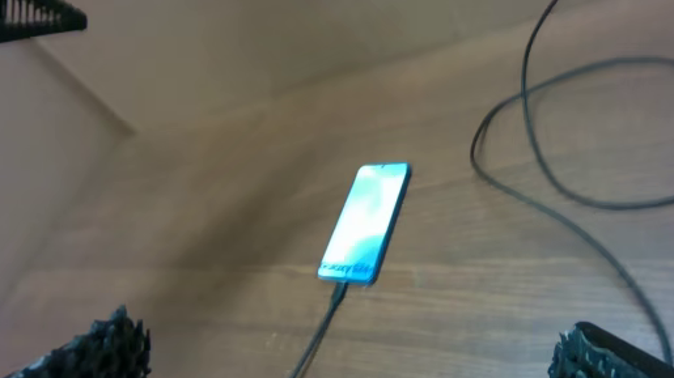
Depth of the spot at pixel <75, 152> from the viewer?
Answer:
1025 mm.
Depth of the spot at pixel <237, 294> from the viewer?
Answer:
537 mm.
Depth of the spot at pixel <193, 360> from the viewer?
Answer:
508 mm.
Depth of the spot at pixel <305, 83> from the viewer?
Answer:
790 mm.
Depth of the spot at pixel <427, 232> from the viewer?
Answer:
446 mm.
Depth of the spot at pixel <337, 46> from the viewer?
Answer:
708 mm.
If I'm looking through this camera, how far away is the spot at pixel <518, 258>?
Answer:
376 mm.
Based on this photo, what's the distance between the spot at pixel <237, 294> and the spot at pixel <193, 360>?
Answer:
88 mm.
